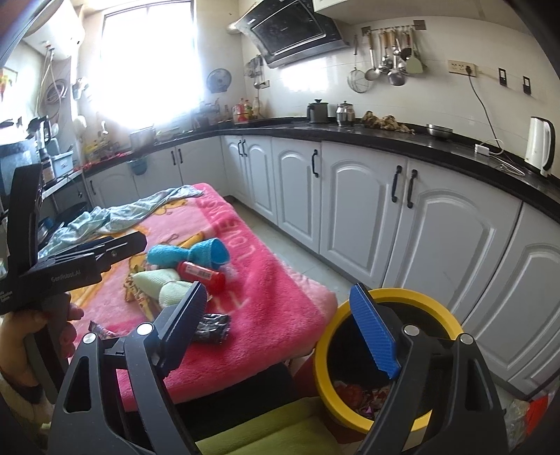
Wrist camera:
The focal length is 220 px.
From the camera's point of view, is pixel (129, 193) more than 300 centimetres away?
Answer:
no
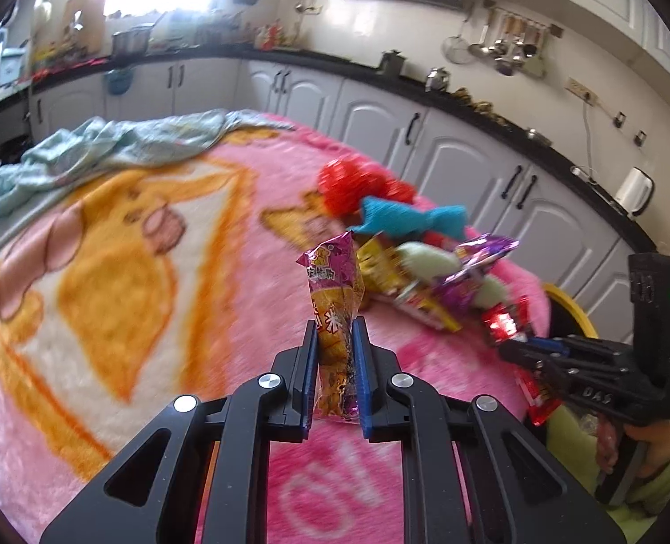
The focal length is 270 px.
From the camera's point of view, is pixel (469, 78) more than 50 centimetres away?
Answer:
yes
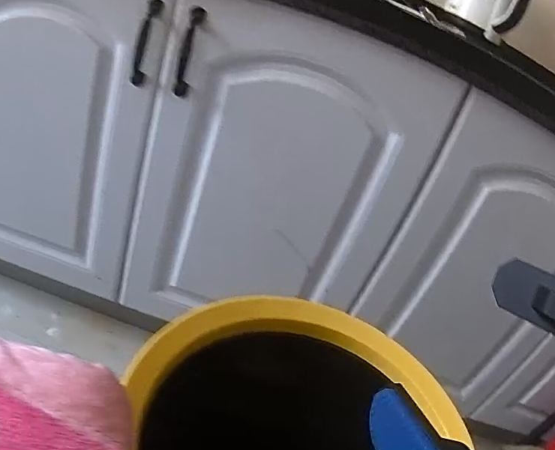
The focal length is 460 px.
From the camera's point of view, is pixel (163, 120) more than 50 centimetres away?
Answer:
yes
